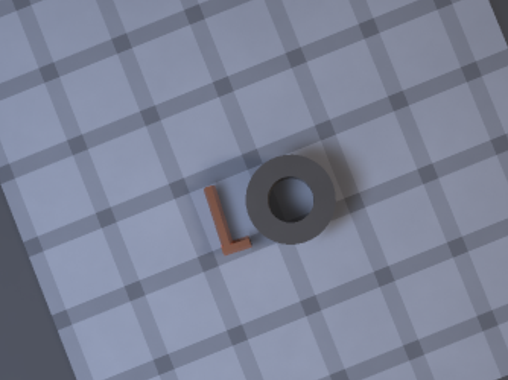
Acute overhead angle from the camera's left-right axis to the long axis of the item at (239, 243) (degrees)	72
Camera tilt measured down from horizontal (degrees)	84
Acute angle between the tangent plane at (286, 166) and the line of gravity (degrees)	90
